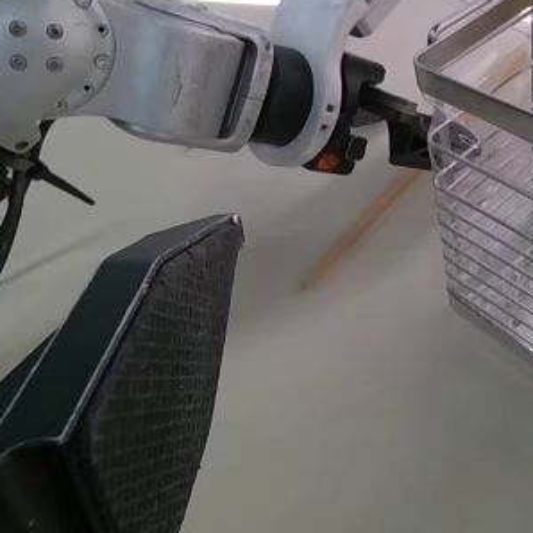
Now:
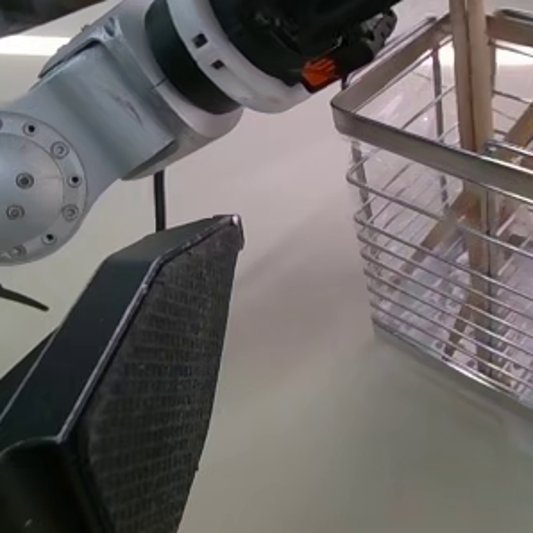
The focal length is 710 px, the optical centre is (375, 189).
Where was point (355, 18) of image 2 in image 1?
moved
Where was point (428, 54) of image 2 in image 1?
[528, 11]
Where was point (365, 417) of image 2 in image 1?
[431, 390]
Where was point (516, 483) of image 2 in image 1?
out of view
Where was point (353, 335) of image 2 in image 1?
[428, 304]
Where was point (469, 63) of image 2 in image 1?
out of view
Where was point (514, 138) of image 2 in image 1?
out of view
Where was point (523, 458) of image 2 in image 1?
out of view
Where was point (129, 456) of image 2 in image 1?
on the gripper
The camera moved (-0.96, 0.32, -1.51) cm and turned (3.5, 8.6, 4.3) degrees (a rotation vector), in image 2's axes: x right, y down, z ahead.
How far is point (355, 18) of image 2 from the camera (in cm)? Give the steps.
In image 1: it moved, so can't triangulate
Depth by eye ≈ 20.7 cm
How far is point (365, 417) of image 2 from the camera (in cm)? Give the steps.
In image 1: (431, 390)
Lens distortion: small
Without the rotation = (431, 390) rotated by (-3.5, -8.6, -4.3) degrees = (341, 436)
Parallax in x = 341 - 365 = -24 px
Pixels from centre = 341 - 375 = -34 px
Depth = (focal length · move right - pixels from centre · move ahead) / parallax = (710 · (-0.96) - (-34) · (-1.51)) / (-24) = (-681.6 - 51.34) / (-24) = -732.94 / (-24) = 30.5 cm
